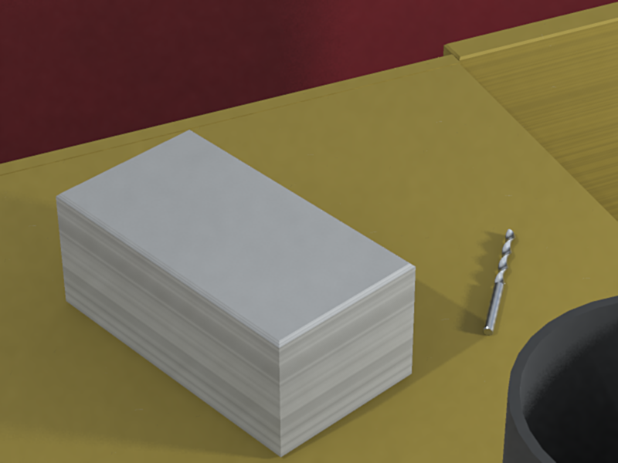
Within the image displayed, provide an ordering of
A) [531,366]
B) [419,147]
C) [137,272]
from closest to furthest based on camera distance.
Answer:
[531,366], [137,272], [419,147]

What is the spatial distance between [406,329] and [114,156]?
0.583 feet

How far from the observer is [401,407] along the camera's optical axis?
65.0cm

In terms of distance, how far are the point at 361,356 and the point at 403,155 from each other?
155 mm

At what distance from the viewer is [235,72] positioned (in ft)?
4.528

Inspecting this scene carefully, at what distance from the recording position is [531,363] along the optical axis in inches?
20.52

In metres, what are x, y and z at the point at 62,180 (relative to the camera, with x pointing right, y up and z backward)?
(-0.096, 0.020, -0.759)

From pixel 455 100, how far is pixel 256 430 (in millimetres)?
223

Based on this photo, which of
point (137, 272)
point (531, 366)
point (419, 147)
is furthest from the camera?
point (419, 147)

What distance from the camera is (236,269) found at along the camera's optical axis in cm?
63.2

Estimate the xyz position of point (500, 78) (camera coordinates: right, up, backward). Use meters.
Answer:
(0.084, 0.067, -0.849)

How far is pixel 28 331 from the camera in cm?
68.3

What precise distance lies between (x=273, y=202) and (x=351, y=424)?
0.264ft

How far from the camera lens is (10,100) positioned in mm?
1303

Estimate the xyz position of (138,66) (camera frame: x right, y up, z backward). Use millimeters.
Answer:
(-117, 113, -1338)

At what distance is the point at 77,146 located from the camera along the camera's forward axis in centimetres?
77.7

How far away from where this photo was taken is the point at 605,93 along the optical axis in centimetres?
88.1

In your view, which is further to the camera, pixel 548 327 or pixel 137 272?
pixel 137 272

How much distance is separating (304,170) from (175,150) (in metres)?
0.089

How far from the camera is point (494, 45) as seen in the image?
0.841 m

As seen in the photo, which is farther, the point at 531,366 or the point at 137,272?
the point at 137,272

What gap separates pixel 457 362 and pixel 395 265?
5.4 centimetres

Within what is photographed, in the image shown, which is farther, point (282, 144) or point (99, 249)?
point (282, 144)
